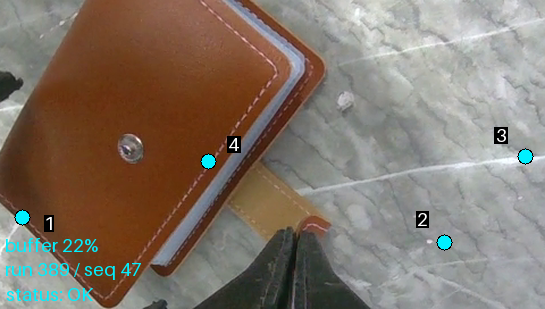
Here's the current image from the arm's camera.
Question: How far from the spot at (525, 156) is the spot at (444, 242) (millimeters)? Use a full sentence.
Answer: distance from the spot at (444, 242) to the spot at (525, 156) is roughly 39 millimetres

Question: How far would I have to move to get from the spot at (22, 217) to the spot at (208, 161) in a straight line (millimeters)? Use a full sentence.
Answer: The distance from the spot at (22, 217) to the spot at (208, 161) is 77 millimetres.

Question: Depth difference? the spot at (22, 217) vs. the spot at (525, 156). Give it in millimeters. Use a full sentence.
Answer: The additional distance from the camera to the spot at (22, 217), beyond the spot at (525, 156), is 26 millimetres.

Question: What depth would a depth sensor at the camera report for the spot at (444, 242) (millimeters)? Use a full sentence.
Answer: From the viewpoint of this photo, the spot at (444, 242) is 163 millimetres away.

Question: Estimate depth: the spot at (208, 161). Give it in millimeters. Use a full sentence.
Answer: As far as I can tell, the spot at (208, 161) is 144 millimetres from the camera.

